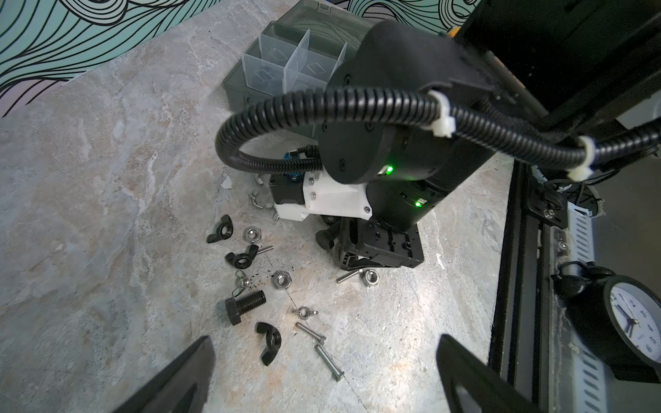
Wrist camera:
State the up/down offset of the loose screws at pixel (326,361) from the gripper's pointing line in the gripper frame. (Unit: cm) down: 16.0
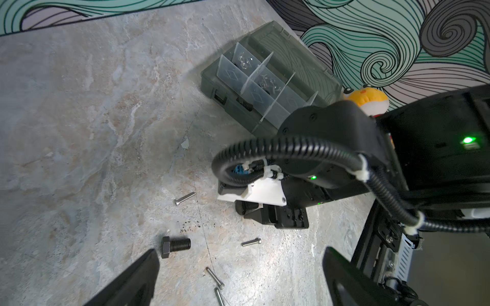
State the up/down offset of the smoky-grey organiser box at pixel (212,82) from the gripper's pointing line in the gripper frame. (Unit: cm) up: 5.5
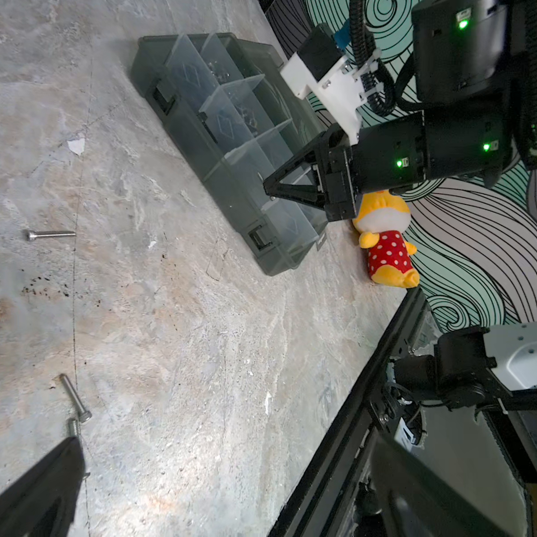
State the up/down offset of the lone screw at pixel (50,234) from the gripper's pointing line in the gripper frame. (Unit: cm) up: 0.3
